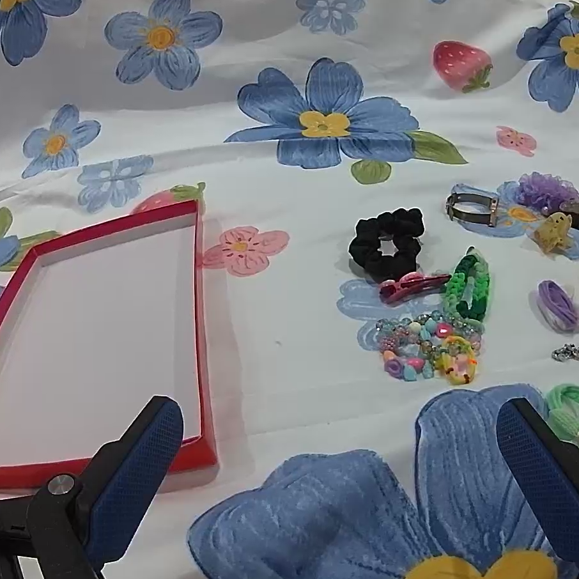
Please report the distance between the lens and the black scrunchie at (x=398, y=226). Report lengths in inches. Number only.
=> 13.1
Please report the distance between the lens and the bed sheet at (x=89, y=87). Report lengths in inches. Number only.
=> 17.9
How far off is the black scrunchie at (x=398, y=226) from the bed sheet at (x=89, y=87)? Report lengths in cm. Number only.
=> 51.5
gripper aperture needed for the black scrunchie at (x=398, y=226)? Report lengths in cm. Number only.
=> 6.0
